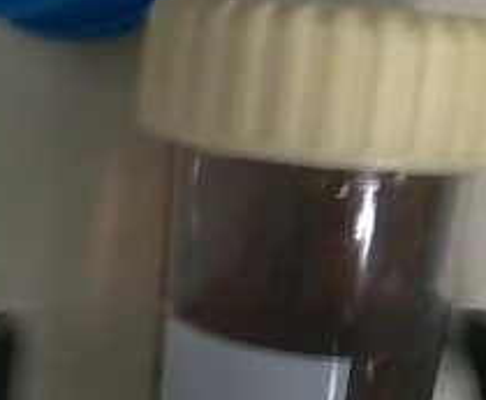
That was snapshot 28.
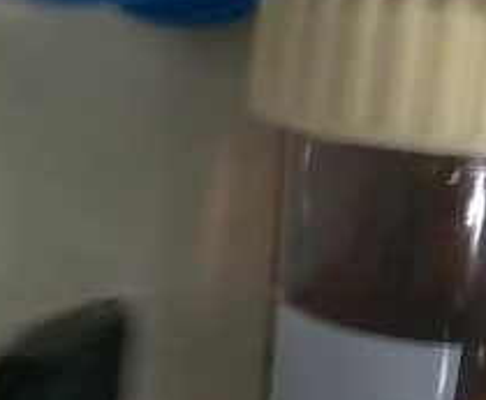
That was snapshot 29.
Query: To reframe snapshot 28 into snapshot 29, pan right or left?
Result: left
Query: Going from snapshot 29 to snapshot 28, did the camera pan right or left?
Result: right
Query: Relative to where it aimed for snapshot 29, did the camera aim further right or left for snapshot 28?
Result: right
